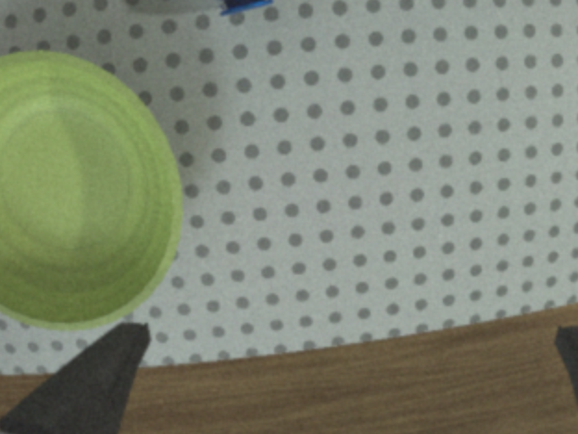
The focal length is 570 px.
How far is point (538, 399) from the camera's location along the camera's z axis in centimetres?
65.7

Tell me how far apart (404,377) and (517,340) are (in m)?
0.189

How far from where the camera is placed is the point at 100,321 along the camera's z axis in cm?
17.9

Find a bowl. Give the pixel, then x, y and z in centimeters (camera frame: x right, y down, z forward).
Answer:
[52, 191], at (-8.2, -0.8, 18.5)

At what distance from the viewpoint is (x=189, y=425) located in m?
0.712

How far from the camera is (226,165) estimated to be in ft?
0.619

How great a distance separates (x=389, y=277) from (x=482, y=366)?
0.619 meters

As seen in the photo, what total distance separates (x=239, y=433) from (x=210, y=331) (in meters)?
0.534

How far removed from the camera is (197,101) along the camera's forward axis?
18.1 centimetres

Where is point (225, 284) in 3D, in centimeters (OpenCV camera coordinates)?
(-2.3, 2.4, 20.3)

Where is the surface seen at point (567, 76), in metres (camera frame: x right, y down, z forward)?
(0.099, -0.050, 0.182)

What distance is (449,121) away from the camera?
0.186 metres

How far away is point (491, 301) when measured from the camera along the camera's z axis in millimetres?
211

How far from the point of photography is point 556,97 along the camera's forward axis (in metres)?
0.184
